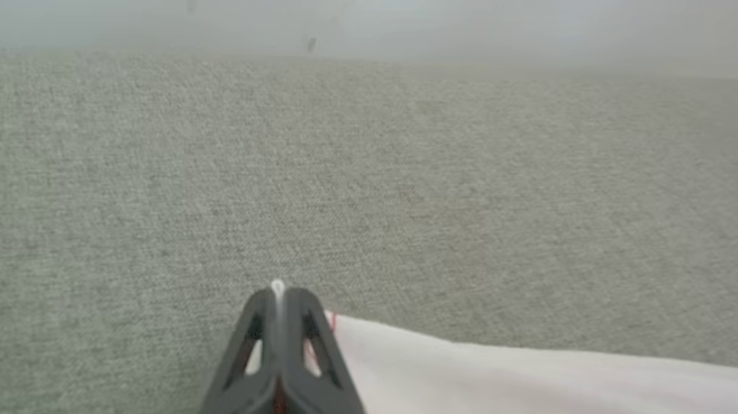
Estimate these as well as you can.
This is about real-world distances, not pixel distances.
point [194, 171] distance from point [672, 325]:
13.9 cm
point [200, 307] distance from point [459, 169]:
10.1 cm
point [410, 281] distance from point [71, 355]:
7.8 cm
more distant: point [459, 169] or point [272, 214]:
point [459, 169]
